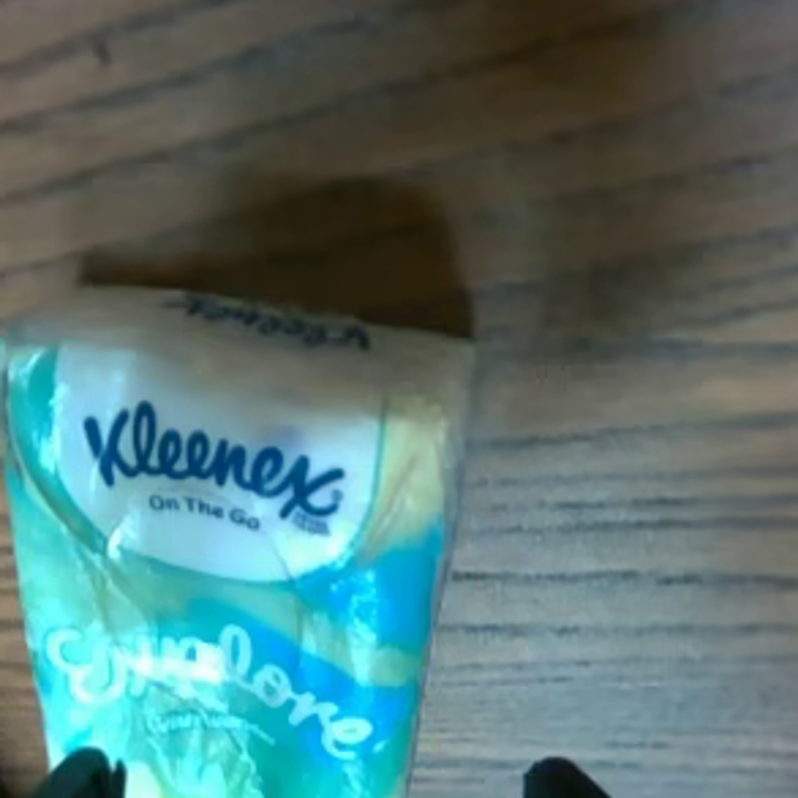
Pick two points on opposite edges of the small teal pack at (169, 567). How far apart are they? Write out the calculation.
Actual size ≈ 5.1 cm
Edges: (15, 542), (434, 611)
Size in pixels = sqrt((434 - 15)^2 + (611 - 542)^2) = 425 px
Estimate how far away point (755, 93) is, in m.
0.093
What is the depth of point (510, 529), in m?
0.125
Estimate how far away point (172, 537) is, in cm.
9.9
